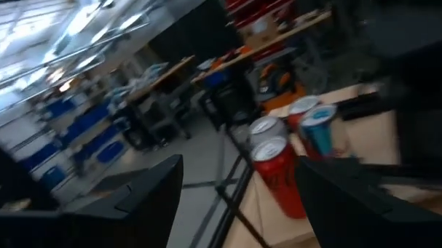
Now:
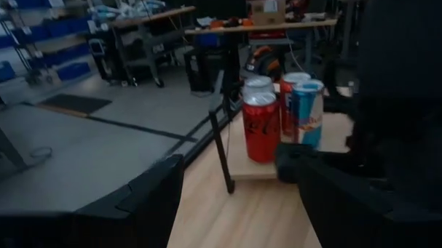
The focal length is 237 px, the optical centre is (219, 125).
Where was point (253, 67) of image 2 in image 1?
[266, 88]
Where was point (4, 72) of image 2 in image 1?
[55, 176]
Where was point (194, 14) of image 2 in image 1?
[195, 61]
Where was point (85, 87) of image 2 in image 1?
[124, 163]
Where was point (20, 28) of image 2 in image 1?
[60, 132]
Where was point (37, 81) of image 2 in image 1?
[83, 172]
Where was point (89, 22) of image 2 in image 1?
[109, 105]
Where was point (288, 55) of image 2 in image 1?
[296, 62]
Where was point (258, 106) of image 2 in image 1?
[269, 160]
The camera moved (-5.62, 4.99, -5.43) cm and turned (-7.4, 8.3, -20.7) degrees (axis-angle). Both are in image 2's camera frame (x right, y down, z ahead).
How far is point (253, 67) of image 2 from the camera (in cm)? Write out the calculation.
Match in image 1: (266, 88)
Lens distortion: small
Without the rotation = (266, 88) rotated by (7.4, -8.3, 20.7) degrees = (248, 71)
Disparity in x = 248 − 253 = -5 px, too small to triangulate
Depth ≈ 228.4 cm
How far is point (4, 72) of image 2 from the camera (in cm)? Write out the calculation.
Match in image 1: (55, 176)
Lens distortion: small
Without the rotation = (55, 176) rotated by (7.4, -8.3, 20.7) degrees = (-4, 75)
Disparity in x = -4 − 4 = -8 px, too small to triangulate
Depth ≈ 428.2 cm
